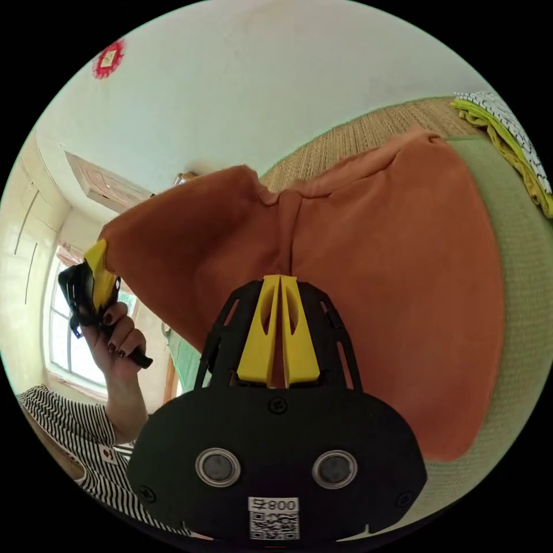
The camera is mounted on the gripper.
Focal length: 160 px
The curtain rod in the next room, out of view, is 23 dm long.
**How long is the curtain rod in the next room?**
23 dm

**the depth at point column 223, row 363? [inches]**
about 2.4 inches

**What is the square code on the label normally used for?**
scanning to read stored information

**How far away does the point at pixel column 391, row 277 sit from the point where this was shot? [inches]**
about 5.9 inches

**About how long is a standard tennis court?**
A standard tennis court is about 23.77 metres (78 feet) long.

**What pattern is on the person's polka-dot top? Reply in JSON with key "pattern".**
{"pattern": "striped, not polka-dot"}

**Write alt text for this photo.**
A fisheye view of a gripper holding up a piece of cloth in a room, with a person's hand holding another gripper at the left.

